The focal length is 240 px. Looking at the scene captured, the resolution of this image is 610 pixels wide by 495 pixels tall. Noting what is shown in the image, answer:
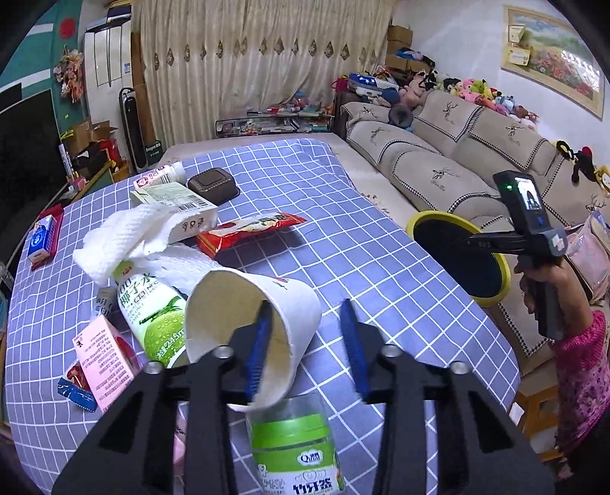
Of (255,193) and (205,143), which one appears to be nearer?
(255,193)

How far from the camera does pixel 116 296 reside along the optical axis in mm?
176

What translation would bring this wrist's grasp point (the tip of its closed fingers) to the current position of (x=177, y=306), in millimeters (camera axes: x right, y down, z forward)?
(-87, 4, 14)

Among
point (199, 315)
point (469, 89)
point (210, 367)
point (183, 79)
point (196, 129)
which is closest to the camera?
point (210, 367)

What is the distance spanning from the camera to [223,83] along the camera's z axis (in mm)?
2029

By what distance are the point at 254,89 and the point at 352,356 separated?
2891 millimetres

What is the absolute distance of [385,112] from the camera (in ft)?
6.009

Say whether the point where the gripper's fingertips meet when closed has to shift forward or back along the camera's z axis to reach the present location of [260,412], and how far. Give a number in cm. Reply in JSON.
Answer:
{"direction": "back", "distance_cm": 2.0}

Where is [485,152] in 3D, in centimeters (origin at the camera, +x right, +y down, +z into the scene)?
(128.1, -69.5, 116.2)

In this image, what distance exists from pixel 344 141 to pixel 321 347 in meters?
2.273

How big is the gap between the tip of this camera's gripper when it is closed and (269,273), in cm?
11.4

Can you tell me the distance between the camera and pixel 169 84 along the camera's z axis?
1.777 m

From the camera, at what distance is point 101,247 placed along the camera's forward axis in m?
0.146

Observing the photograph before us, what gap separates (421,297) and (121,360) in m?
0.280

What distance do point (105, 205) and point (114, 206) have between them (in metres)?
0.024

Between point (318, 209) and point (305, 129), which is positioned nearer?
point (318, 209)

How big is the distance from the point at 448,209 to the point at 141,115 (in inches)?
108.76

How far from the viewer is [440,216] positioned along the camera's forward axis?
42.8 centimetres

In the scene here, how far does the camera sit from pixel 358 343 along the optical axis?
8.3 cm

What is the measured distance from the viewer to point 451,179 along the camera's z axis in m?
1.038

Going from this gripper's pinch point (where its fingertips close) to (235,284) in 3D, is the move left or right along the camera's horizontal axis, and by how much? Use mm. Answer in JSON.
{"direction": "left", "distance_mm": 39}

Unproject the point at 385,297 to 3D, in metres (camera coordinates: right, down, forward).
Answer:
(0.084, 0.048, 0.225)

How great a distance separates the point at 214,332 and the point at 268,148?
15.03 inches

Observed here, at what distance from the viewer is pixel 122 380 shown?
102 mm

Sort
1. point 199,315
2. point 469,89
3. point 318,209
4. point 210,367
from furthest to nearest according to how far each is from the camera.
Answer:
1. point 469,89
2. point 318,209
3. point 199,315
4. point 210,367

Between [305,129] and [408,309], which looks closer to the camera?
[408,309]

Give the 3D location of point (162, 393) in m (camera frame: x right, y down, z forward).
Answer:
(-0.045, 0.046, 0.056)
